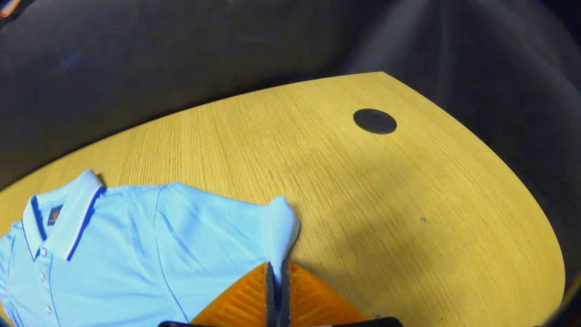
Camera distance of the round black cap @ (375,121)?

27.1 cm

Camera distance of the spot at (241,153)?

23.4 cm

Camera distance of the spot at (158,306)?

11.6 cm

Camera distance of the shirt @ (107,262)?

13.1 cm

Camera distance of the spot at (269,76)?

33.2 cm

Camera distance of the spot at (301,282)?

11.1 cm

